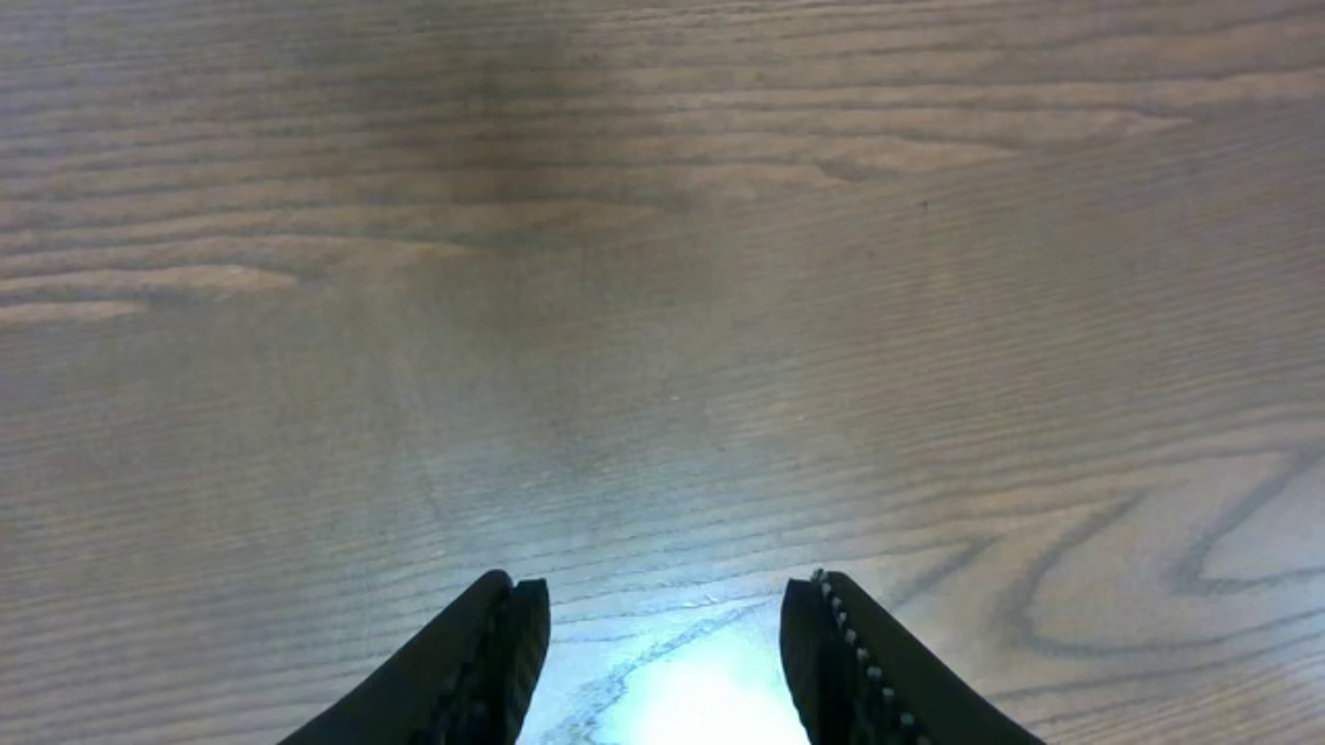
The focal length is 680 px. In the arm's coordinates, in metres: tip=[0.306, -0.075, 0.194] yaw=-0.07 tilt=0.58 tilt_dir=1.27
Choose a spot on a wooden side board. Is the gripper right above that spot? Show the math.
Wooden side board: at (949, 383)
Going straight down, the gripper lands at: (596, 498)
Offset right in the image ~ 0.167 m
Offset up in the image ~ 0.054 m
Image right, in the arm's axes = (cos(yaw), sin(yaw)) = (cos(-0.07), sin(-0.07)) = (0.998, -0.070)
Image up, in the arm's axes = (-sin(yaw), cos(yaw)) = (0.070, 0.998)
Move = offset right * image right + offset up * image up = 0.167 * (0.998, -0.070) + 0.054 * (0.070, 0.998) = (0.170, 0.042) m
Target = tip + move = (0.306, -0.075) + (0.170, 0.042) = (0.476, -0.033) m
Distance to move = sqrt(0.170**2 + 0.042**2) = 0.175 m
Lined up (within 0.02 m)? 0.175 >= 0.02, so no
